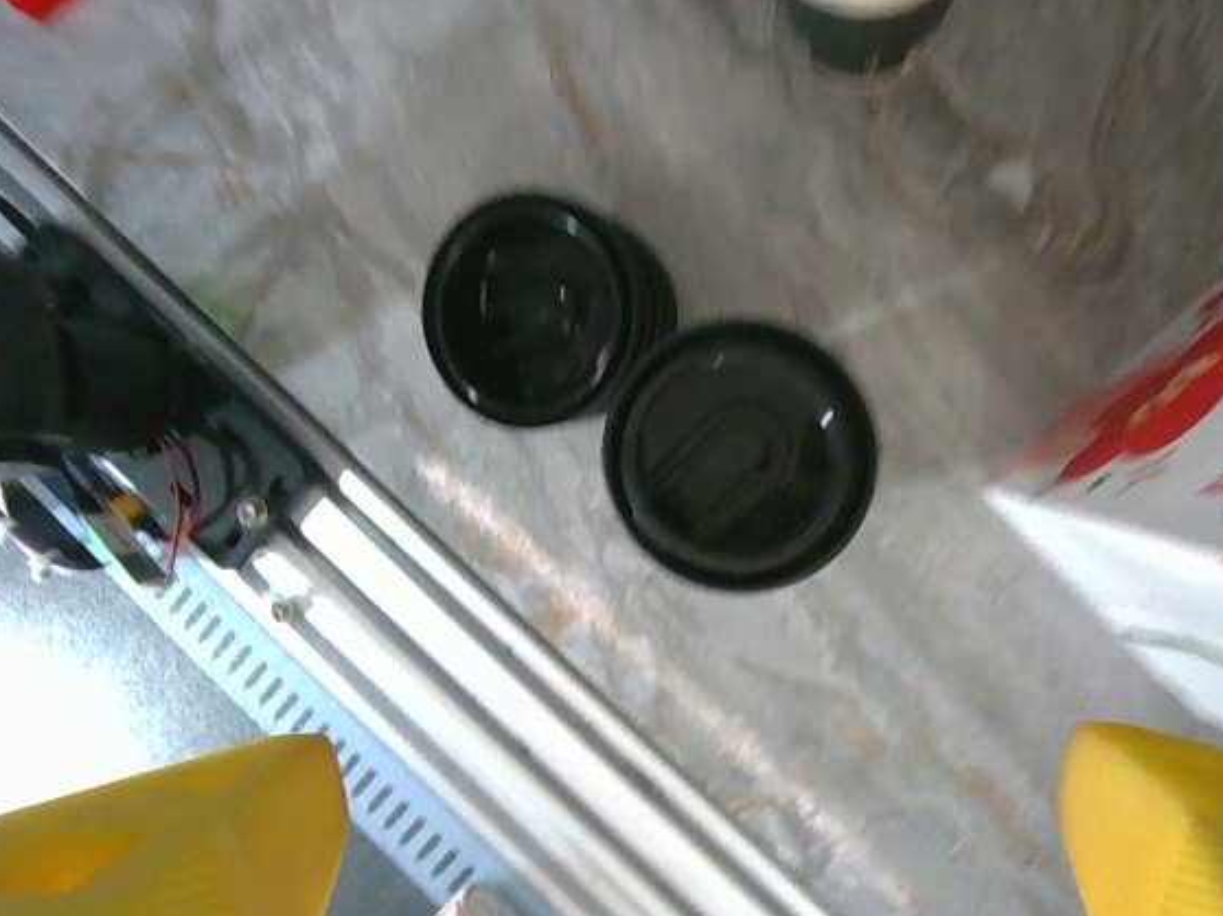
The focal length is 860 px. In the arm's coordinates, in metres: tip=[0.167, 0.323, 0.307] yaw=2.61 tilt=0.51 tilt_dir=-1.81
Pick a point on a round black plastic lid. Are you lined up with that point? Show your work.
Round black plastic lid: pixel (737, 437)
Spot straight below the gripper: (792, 584)
Gap right in the picture ~ -0.015 m
Gap up in the picture ~ 0.046 m
Picture right, in the arm's axes = (cos(yaw), sin(yaw)) = (cos(2.61), sin(2.61)) = (-0.862, 0.507)
Picture up, in the arm's axes = (-sin(yaw), cos(yaw)) = (-0.507, -0.862)
Move = gap right * picture right + gap up * picture up = -0.015 * (-0.862, 0.507) + 0.046 * (-0.507, -0.862) = (-0.010, -0.047) m
Goal = tip + move = (0.167, 0.323) + (-0.010, -0.047) = (0.157, 0.276) m
Length of the move = sqrt((-0.010)**2 + (-0.047)**2) = 0.048 m
Lined up (within 0.02 m)? 0.048 >= 0.02, so no
